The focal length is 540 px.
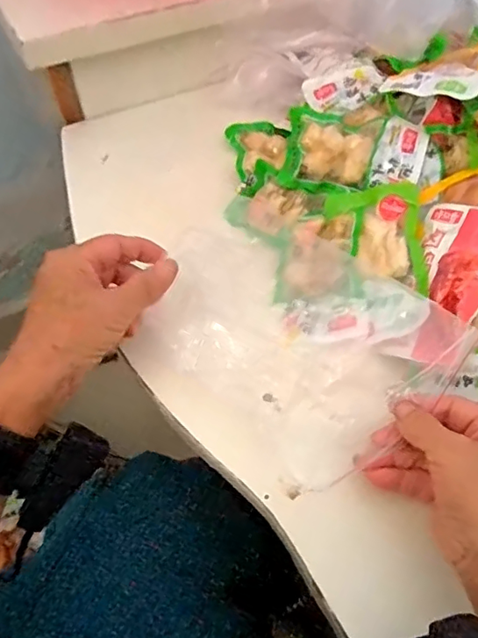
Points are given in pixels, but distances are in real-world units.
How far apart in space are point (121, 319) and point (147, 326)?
0.034 m

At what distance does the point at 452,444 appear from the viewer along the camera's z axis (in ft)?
1.025

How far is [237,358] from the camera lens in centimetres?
41.0

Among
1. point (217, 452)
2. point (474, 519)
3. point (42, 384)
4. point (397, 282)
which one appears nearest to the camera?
point (474, 519)

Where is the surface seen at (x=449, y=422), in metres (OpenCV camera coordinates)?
(0.141, 0.069, 0.343)

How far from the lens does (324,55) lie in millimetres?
546

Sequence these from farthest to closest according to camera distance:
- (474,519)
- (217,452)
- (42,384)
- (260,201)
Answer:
1. (260,201)
2. (217,452)
3. (42,384)
4. (474,519)

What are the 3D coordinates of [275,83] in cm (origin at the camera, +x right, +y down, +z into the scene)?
(3.9, -23.8, 56.1)

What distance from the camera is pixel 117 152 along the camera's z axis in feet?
1.802

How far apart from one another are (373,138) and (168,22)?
218 millimetres

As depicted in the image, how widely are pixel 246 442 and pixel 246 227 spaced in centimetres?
19.5

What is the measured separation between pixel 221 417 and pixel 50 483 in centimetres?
12.5

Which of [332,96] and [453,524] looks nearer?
[453,524]

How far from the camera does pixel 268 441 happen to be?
1.254 feet

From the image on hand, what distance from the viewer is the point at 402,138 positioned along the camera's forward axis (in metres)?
0.465

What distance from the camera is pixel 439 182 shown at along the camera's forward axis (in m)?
0.448

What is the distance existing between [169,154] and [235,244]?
0.182m

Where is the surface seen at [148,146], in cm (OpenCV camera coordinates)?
(-8.8, -17.0, 56.0)

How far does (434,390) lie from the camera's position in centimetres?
35.4

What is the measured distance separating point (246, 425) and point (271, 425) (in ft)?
0.061

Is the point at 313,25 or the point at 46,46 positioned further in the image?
the point at 313,25

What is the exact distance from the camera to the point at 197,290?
0.417m
